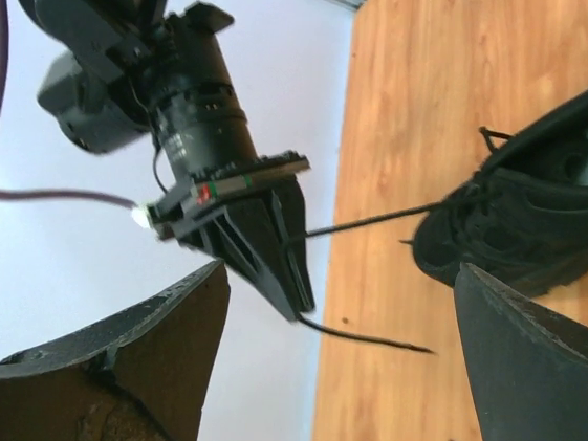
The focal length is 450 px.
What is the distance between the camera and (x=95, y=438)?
7.3 centimetres

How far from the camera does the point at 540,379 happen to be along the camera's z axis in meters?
0.082

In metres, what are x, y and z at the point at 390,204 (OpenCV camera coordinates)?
(0.120, -0.020, 0.552)

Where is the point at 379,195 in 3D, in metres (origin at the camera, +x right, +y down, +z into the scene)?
(0.113, -0.033, 0.585)

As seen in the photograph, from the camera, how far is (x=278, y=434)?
0.642 metres

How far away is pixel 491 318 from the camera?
0.356 ft

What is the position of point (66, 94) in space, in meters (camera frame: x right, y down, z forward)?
(-0.149, -0.083, 0.316)

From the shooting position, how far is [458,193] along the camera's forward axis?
307 mm

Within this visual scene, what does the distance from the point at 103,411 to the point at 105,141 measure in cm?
29.7

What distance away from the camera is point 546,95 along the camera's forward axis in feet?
1.133

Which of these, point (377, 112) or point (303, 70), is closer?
point (377, 112)

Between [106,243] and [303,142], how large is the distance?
0.330m

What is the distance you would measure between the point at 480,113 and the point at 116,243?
0.483m

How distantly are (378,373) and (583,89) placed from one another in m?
0.350

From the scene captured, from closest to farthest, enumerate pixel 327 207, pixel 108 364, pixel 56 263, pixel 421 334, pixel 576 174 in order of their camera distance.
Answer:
pixel 108 364 → pixel 576 174 → pixel 421 334 → pixel 56 263 → pixel 327 207

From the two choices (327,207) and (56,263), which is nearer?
(56,263)

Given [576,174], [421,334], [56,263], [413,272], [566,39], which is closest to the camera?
[576,174]

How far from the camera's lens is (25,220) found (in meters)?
0.605

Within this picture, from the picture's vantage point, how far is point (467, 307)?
12.9cm

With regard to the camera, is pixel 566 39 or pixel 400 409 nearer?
pixel 566 39

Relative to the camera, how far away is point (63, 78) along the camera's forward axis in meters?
0.309

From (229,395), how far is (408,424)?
28.5cm

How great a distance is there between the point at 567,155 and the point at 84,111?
1.001 feet
